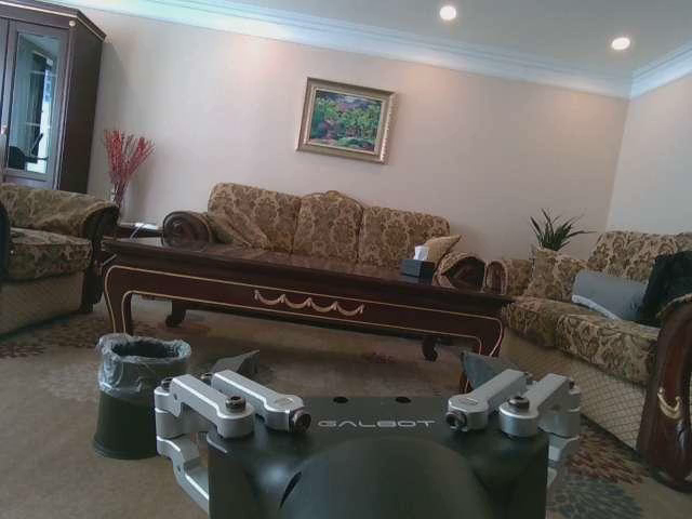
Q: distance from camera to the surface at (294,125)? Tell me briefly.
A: Roughly 3.77 meters.
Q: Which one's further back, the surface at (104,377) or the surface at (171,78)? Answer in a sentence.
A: That's the surface at (171,78).
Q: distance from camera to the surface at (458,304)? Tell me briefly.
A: Roughly 1.78 meters.
